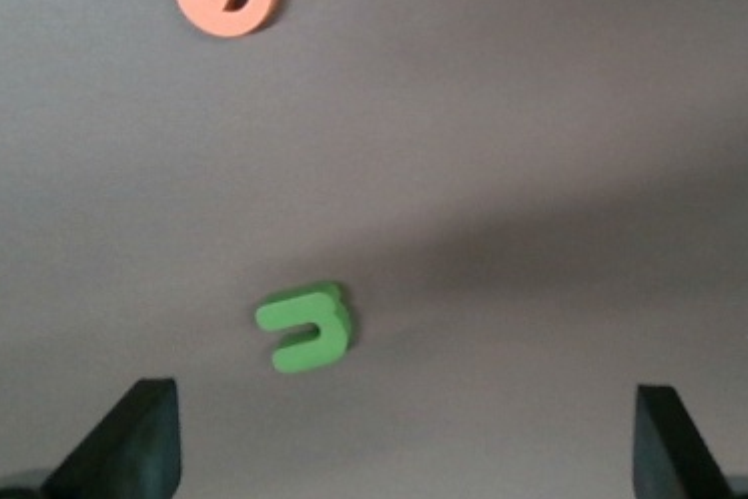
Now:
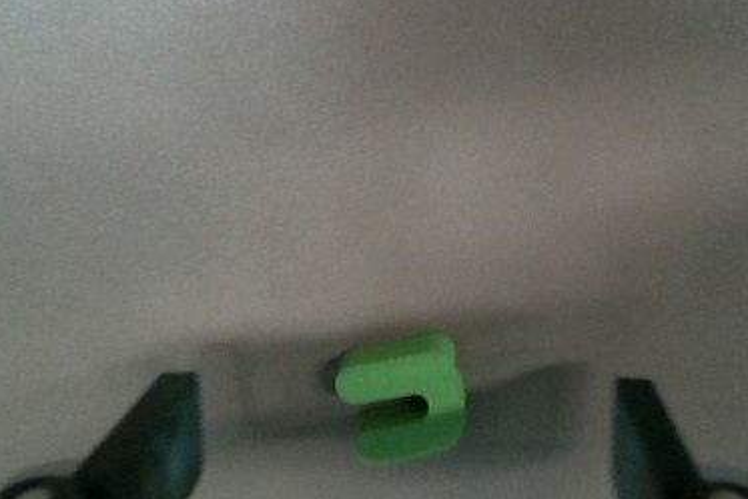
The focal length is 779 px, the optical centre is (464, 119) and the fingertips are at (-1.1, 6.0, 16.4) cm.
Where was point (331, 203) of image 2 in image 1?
[243, 194]
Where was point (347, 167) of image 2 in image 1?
[252, 169]
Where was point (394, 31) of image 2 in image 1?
[271, 76]
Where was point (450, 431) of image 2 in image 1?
[337, 348]
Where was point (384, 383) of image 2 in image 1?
[289, 315]
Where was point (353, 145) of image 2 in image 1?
[253, 154]
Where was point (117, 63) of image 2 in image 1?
[90, 109]
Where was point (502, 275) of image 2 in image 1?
[368, 234]
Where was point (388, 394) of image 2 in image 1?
[293, 323]
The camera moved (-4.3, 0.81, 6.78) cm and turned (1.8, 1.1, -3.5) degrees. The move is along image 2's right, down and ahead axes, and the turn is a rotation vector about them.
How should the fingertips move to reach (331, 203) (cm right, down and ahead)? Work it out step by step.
Match in image 1: (243, 194)
Lens distortion: small
With the camera's turn undone = (243, 194) rotated by (-1.8, -1.1, 3.5) degrees = (221, 205)
Parallax in x = 221 - 331 = -110 px
Pixels from centre = 221 - 464 = -243 px
Depth = (focal length × move right - pixels from centre × move ahead) / parallax = (779 × (-4.3) - (-243) × 6.78) / (-110) = (-3349.7 - (-1647.54)) / (-110) = -1702.16 / (-110) = 15.5 cm
Right of the camera = (x - centre x) × depth / focal length = (331 - 464) × 15.5 / 779 = -2.6 cm
Down from the camera = (y - centre y) × depth / focal length = (203 - 119) × 15.5 / 779 = 1.7 cm
From the fingertips = (right, down, depth) - fingertips = (-2.6, 1.7, 15.5) - (-1.1, 6.0, 16.4) = (-1.5, -4.3, -0.9) cm
Is that point where the fingertips would close? no
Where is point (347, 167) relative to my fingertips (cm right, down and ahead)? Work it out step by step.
Match in image 1: (252, 169)
Lens distortion: small
With the camera's turn undone = (252, 169) rotated by (-1.8, -1.1, 3.5) degrees = (232, 180)
Parallax in x = 232 - 347 = -115 px
Pixels from centre = 232 - 464 = -232 px
Depth = (focal length × move right - pixels from centre × move ahead) / parallax = (779 × (-4.3) - (-232) × 6.78) / (-115) = (-3349.7 - (-1572.96)) / (-115) = -1776.74 / (-115) = 15.4 cm
Right of the camera = (x - centre x) × depth / focal length = (347 - 464) × 15.4 / 779 = -2.3 cm
Down from the camera = (y - centre y) × depth / focal length = (167 - 119) × 15.4 / 779 = 0.9 cm
From the fingertips = (right, down, depth) - fingertips = (-2.3, 0.9, 15.4) - (-1.1, 6.0, 16.4) = (-1.2, -5.1, -1.0) cm
Is that point where the fingertips would close? no
